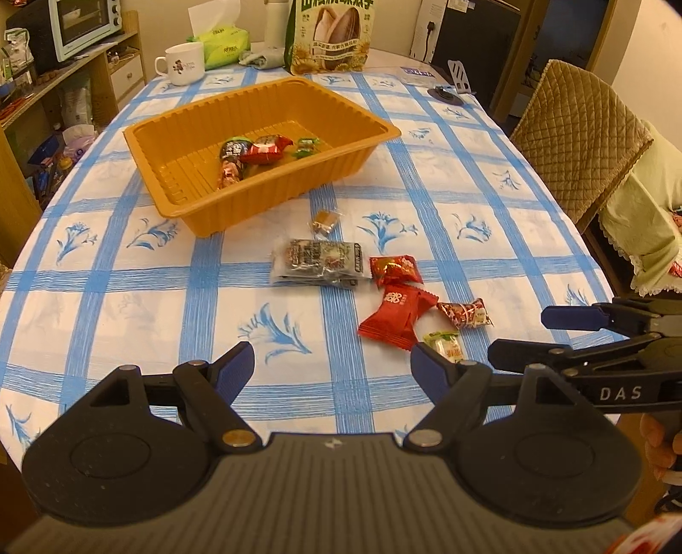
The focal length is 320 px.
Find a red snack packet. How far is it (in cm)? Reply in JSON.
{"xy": [389, 270], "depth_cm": 27.4}
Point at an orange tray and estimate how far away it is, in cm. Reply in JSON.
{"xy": [174, 147], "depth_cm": 35.4}
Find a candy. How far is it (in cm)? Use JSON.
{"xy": [443, 341], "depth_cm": 24.4}
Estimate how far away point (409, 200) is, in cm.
36.1
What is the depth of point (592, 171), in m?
0.630
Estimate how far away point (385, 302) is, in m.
0.248
